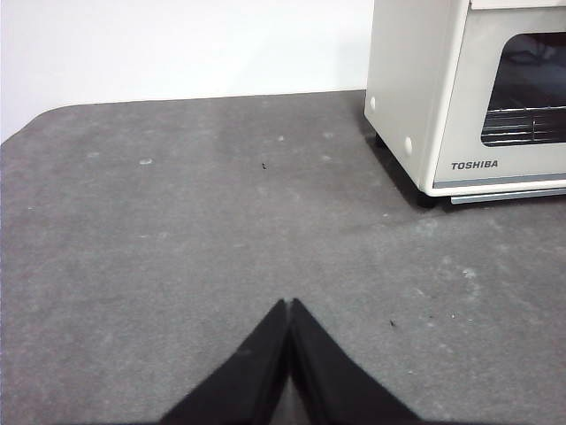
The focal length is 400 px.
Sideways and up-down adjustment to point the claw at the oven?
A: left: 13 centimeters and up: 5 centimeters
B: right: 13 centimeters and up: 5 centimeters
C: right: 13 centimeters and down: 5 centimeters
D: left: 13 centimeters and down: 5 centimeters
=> B
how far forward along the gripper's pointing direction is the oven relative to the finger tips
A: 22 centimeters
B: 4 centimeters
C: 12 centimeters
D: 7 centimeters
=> A
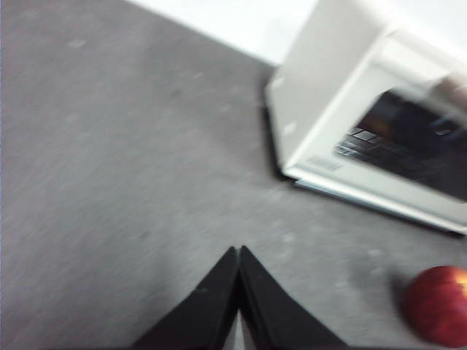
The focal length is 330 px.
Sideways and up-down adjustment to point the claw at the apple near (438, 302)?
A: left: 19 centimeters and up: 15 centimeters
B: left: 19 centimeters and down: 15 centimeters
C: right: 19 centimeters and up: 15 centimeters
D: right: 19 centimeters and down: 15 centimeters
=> D
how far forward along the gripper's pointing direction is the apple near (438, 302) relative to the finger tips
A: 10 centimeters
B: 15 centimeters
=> B
